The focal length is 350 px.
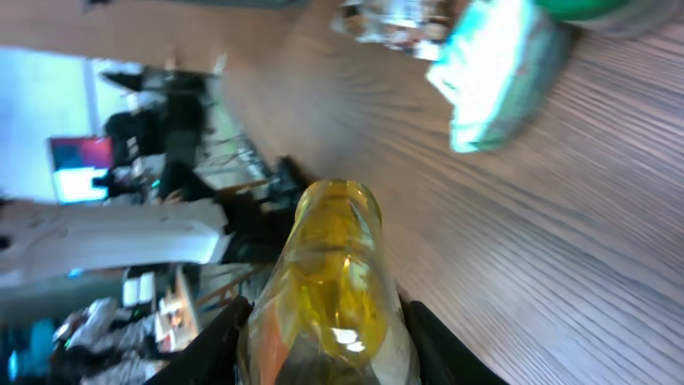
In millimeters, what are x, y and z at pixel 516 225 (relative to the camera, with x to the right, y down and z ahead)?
(151, 29, 292)

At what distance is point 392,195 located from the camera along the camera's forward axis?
16.42 inches

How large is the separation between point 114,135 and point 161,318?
1.98m

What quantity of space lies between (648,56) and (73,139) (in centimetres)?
375.5

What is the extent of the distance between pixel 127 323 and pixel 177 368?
124.7 cm

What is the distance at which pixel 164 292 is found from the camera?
2.12 meters

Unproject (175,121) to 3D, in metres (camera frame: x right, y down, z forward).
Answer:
(-1.577, -0.673, 3.335)

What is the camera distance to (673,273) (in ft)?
0.70

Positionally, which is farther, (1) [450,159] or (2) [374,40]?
(2) [374,40]

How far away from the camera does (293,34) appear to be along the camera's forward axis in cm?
59.2

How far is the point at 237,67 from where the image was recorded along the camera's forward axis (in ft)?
2.73

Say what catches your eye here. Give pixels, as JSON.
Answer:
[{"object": "bottle", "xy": [331, 267]}]

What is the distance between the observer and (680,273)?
0.21 metres

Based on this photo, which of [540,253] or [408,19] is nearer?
[540,253]

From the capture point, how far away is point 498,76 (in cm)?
24.0

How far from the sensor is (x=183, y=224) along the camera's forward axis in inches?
15.02

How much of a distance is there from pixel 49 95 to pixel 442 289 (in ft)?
13.31

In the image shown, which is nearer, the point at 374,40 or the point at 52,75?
the point at 374,40
